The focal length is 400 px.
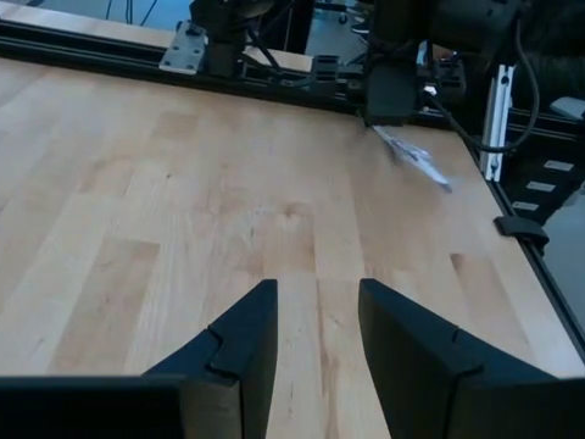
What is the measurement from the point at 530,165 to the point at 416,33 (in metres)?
0.341

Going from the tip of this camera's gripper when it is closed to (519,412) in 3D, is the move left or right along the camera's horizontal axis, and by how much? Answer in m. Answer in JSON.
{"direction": "right", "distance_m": 0.019}

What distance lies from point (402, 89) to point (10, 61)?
49.6 centimetres

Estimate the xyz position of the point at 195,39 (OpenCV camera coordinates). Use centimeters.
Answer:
(-14.6, -27.0, 58.9)

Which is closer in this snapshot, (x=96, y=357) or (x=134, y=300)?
(x=96, y=357)

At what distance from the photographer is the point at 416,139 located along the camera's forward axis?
55.2 cm

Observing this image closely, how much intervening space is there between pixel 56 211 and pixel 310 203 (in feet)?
0.790

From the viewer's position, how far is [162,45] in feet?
1.955

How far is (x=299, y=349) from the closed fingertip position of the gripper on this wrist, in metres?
0.203

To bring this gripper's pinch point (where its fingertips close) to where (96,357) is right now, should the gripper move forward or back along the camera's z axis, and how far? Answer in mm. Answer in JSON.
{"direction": "forward", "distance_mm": 154}

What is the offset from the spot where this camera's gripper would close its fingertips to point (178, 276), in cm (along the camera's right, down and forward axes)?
(-10.1, 2.7, 21.3)

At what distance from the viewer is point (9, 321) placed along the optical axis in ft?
0.883

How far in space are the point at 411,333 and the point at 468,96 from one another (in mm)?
573

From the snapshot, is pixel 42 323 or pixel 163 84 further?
pixel 163 84

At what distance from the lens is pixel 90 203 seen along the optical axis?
36.0 centimetres

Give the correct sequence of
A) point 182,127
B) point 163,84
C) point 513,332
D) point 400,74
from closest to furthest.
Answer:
point 513,332 < point 400,74 < point 182,127 < point 163,84

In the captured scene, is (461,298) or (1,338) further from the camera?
(461,298)

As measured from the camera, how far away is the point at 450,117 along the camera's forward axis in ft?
1.836

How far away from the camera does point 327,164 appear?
47.1cm

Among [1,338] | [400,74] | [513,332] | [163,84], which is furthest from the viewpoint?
[163,84]

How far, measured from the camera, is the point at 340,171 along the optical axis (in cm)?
46.6

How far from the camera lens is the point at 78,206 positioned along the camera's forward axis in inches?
13.92

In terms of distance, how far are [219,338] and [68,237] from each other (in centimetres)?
31.4

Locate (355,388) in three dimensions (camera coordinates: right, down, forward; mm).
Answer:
(45, 122, 284)

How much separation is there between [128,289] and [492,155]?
46.6cm

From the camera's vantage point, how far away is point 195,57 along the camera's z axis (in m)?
0.552

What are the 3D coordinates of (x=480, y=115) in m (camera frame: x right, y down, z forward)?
(0.266, -0.147, 0.566)
